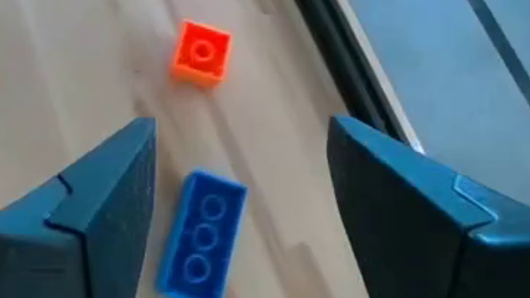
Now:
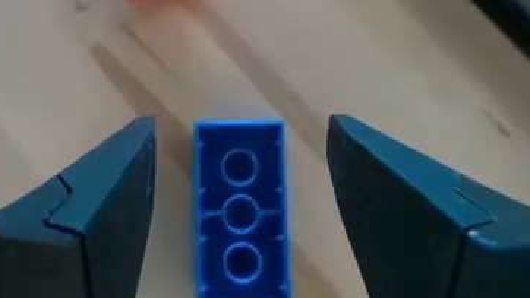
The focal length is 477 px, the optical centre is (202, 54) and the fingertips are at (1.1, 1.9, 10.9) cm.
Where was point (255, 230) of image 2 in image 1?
[211, 249]
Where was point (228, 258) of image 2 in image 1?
[189, 263]
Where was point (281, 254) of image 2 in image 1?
[222, 271]
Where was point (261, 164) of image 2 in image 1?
[227, 208]
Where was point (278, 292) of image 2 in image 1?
[213, 297]
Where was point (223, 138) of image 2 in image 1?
[207, 185]
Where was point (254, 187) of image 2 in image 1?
[218, 222]
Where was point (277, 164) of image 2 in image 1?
[236, 212]
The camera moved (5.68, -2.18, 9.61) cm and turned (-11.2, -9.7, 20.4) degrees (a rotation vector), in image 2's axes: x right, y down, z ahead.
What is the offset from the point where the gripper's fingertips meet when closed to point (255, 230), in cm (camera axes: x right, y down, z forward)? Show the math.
In image 1: (211, 249)
Lens distortion: small
Corrected for the turn = (211, 249) rotated by (11.2, 9.7, -20.4) degrees = (339, 124)
Parallax in y = 124 - 230 = -106 px
Pixels from centre = 124 - 54 = 70 px
Depth = (focal length * move down - pixels from centre * move ahead) / parallax = (477 * (-2.18) - 70 * 9.61) / (-106) = (-1039.86 - 672.7) / (-106) = -1712.56 / (-106) = 16.2 cm
Right of the camera = (x - centre x) * depth / focal length = (255 - 202) * 16.2 / 477 = 1.8 cm
Down from the camera = (y - centre y) * depth / focal length = (230 - 54) * 16.2 / 477 = 6.0 cm
From the fingertips = (right, down, depth) - fingertips = (1.8, 6.0, 16.2) - (1.1, 1.9, 10.9) = (0.7, 4.1, 5.3) cm
Between the fingers? no
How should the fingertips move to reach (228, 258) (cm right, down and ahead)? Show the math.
In image 1: (189, 263)
Lens distortion: small
Corrected for the turn = (189, 263) rotated by (11.2, 9.7, -20.4) degrees = (322, 142)
Parallax in y = 142 - 258 = -116 px
Pixels from centre = 142 - 54 = 88 px
Depth = (focal length * move down - pixels from centre * move ahead) / parallax = (477 * (-2.18) - 88 * 9.61) / (-116) = (-1039.86 - 845.68) / (-116) = -1885.54 / (-116) = 16.3 cm
Right of the camera = (x - centre x) * depth / focal length = (228 - 202) * 16.3 / 477 = 0.9 cm
Down from the camera = (y - centre y) * depth / focal length = (258 - 54) * 16.3 / 477 = 7.0 cm
From the fingertips = (right, down, depth) - fingertips = (0.9, 7.0, 16.3) - (1.1, 1.9, 10.9) = (-0.2, 5.1, 5.4) cm
Between the fingers? no
